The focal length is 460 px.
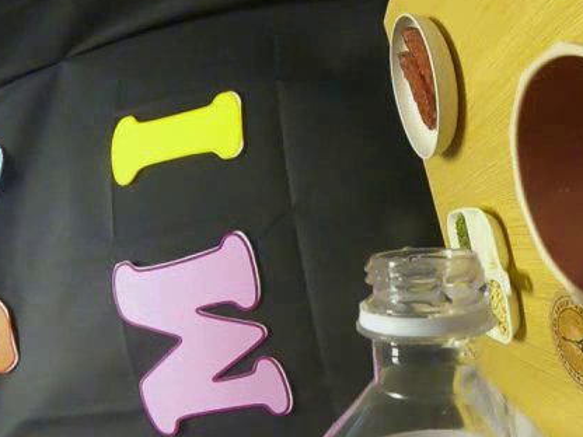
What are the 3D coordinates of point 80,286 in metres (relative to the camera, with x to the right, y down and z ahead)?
(-0.449, 0.134, 0.879)

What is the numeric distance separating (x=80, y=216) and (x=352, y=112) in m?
0.612

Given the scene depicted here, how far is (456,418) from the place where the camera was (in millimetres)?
90

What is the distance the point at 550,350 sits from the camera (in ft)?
1.092

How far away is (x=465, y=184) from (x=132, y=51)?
3.027 feet

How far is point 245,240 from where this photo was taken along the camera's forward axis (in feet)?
2.763

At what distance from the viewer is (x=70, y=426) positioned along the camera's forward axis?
0.804m

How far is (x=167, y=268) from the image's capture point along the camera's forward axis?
2.799 ft

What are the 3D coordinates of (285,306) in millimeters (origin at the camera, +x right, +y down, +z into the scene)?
(-14, 173, 798)

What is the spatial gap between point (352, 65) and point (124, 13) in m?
0.569

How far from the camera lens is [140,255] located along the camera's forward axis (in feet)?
2.860

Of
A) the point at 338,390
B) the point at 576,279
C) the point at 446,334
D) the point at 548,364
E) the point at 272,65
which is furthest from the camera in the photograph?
the point at 272,65

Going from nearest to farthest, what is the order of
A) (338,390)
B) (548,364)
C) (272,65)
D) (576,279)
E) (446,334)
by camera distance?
(446,334) < (576,279) < (548,364) < (338,390) < (272,65)

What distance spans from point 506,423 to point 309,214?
752 mm

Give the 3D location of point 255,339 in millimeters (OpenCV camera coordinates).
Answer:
(-71, 238, 789)

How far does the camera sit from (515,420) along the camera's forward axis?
92 millimetres

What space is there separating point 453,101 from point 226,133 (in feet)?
1.809

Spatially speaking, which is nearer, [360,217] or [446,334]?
[446,334]

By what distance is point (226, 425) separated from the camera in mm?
755

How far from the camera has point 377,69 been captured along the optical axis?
914mm

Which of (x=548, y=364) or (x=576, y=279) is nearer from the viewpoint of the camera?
(x=576, y=279)

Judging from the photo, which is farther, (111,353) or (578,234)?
(111,353)

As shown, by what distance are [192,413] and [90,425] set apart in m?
0.253
